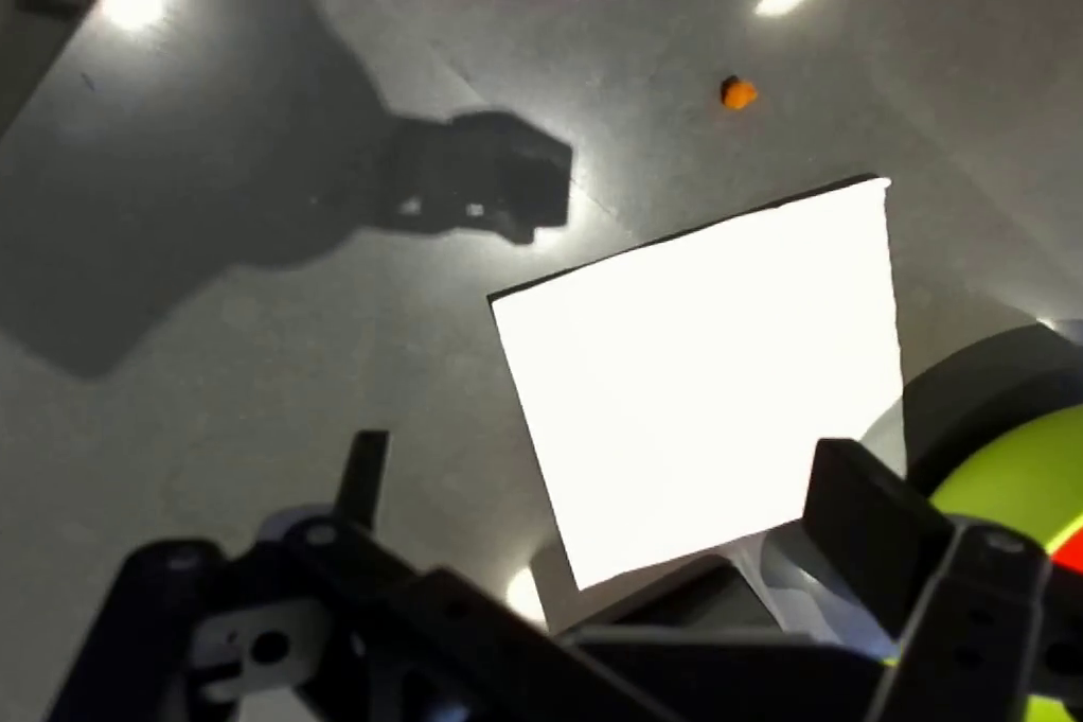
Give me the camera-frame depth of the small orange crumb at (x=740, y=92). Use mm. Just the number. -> 283
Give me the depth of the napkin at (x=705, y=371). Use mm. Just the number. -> 329
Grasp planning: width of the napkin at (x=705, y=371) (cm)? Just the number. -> 16.1
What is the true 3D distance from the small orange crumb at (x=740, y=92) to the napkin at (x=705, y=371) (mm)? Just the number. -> 111
